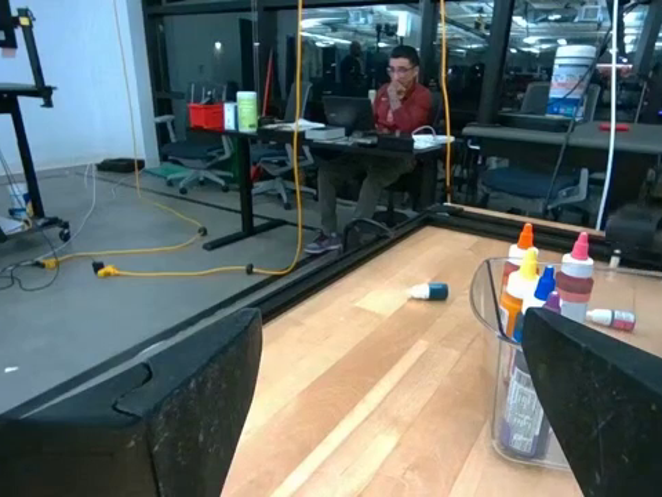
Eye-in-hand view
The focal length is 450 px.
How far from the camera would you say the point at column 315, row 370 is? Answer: 0.41 m
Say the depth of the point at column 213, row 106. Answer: 2.68 m
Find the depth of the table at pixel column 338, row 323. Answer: 0.49 m
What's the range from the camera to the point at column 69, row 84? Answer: 4.27 m
